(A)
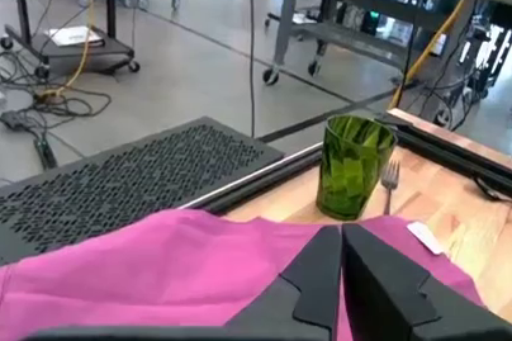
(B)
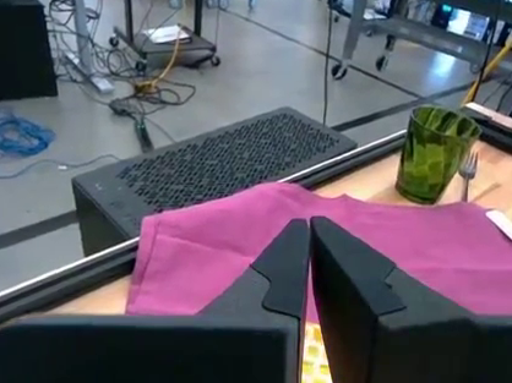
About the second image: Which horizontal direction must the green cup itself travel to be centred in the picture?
Left
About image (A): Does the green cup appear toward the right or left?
Right
